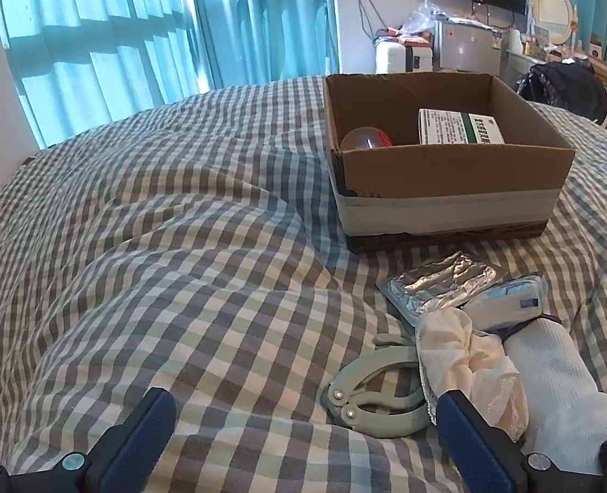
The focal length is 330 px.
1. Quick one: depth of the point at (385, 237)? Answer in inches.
11.4 in.
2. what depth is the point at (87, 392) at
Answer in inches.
5.0 in.
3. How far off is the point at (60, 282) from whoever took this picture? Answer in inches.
10.7 in.
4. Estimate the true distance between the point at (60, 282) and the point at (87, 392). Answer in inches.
8.0 in.
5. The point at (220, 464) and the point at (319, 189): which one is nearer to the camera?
The point at (220, 464).
